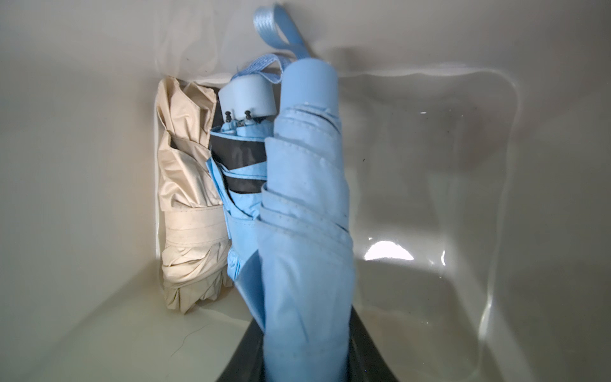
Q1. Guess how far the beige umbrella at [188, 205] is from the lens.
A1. Approximately 16.9 cm

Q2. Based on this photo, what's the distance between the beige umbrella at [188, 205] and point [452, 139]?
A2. Approximately 20.9 cm

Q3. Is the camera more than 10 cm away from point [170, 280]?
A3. Yes

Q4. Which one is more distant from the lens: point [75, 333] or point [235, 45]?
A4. Point [75, 333]

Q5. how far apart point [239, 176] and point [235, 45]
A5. Approximately 7.1 cm

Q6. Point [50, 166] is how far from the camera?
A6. Approximately 12.9 cm

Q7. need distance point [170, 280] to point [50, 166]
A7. Approximately 10.7 cm

